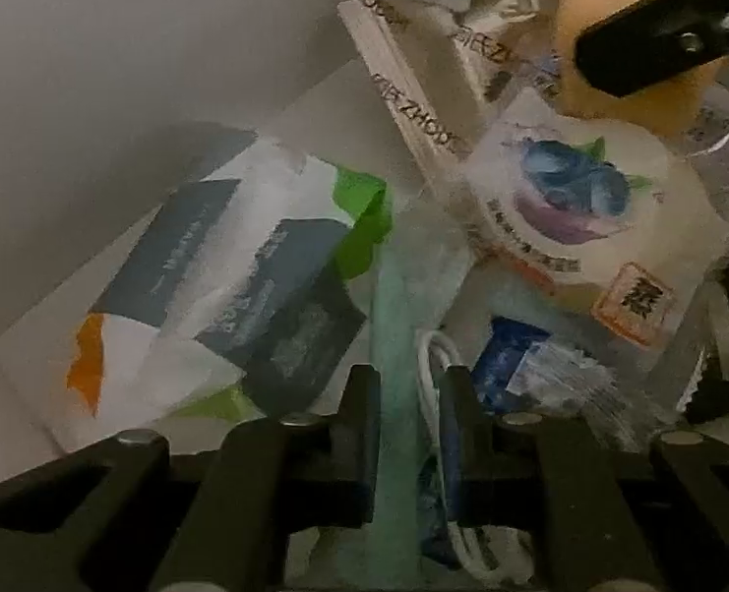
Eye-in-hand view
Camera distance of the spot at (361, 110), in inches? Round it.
10 in.
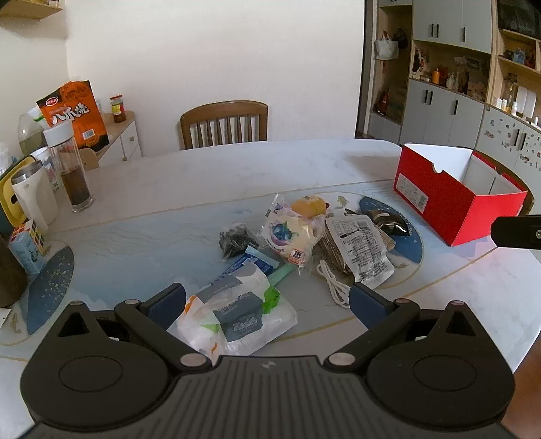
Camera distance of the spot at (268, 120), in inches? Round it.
52 in.
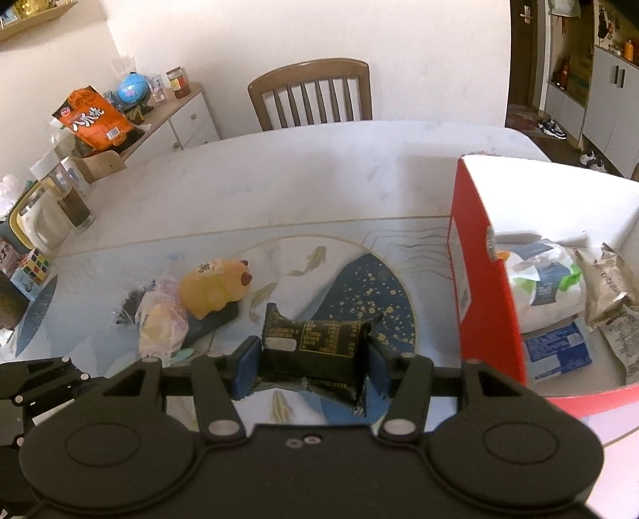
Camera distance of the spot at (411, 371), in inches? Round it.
3 in.
